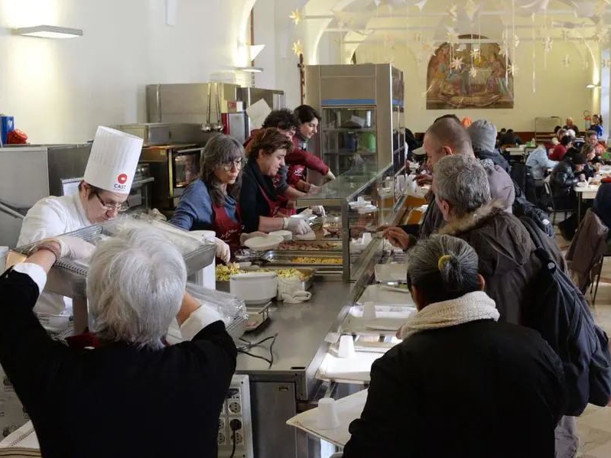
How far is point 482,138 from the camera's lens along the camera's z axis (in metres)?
6.09

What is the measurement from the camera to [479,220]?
312 cm

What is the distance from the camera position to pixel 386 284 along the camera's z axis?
173 inches

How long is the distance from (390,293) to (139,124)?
419cm

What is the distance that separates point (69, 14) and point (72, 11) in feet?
0.21

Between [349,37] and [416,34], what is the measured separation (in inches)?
212

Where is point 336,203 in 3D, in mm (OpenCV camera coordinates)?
(143, -122, 3894)

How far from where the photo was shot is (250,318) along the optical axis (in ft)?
10.8

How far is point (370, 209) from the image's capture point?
4.98 m

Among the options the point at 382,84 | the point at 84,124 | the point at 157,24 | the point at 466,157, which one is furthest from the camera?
the point at 382,84

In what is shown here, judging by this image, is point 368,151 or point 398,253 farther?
point 368,151

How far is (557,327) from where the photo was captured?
2959mm

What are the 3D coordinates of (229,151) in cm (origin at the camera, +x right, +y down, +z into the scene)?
(-41, -42, 451)

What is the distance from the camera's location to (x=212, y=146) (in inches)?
177

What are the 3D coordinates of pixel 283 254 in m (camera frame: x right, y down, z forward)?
(-0.12, 0.14, 4.46)

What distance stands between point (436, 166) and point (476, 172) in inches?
9.0

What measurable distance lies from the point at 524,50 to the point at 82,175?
2340cm

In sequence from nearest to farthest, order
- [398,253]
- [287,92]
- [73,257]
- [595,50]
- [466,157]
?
1. [73,257]
2. [466,157]
3. [398,253]
4. [287,92]
5. [595,50]

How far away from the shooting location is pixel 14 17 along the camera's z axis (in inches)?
250

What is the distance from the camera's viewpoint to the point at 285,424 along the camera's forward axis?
2749mm

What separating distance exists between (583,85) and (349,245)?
964 inches

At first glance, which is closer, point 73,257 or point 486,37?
point 73,257

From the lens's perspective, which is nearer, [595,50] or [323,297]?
[323,297]
